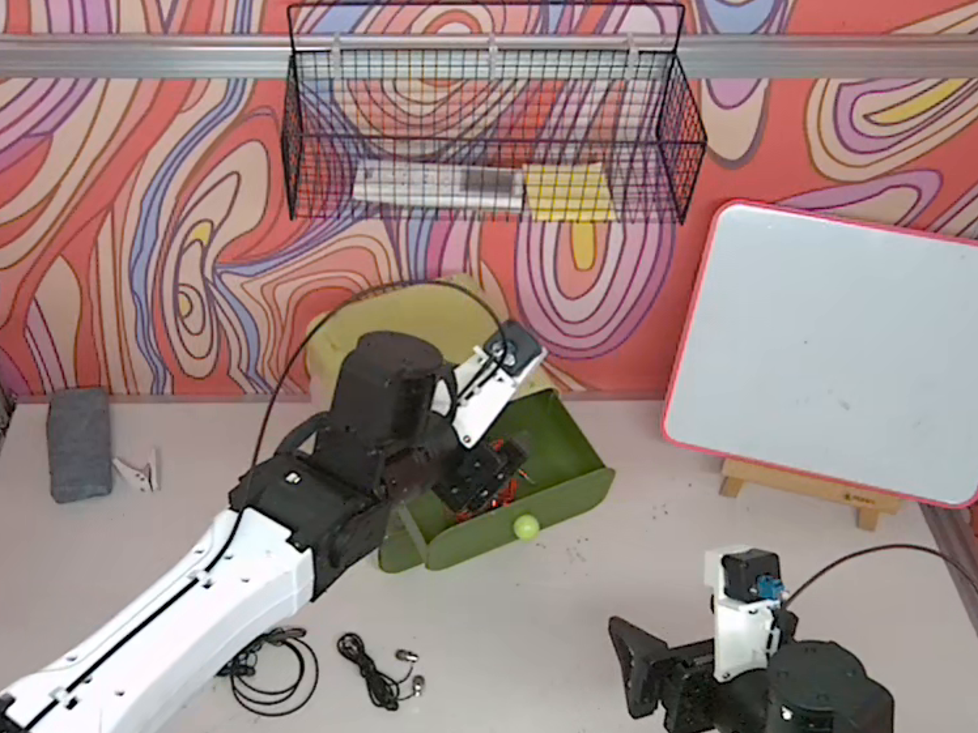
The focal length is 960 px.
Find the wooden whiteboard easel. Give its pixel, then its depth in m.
(867, 504), 1.068 m
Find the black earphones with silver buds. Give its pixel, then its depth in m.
(386, 693), 0.953 m
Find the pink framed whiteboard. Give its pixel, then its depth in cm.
(875, 366), 101.0 cm
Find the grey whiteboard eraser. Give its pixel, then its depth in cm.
(77, 421), 116.6 cm
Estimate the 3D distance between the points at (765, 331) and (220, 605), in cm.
73.5
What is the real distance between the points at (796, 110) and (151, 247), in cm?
71.0
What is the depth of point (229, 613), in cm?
52.4
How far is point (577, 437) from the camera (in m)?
0.934
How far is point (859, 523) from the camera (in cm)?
109.3
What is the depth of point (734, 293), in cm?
102.3
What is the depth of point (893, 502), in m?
1.057
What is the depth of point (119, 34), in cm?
90.6
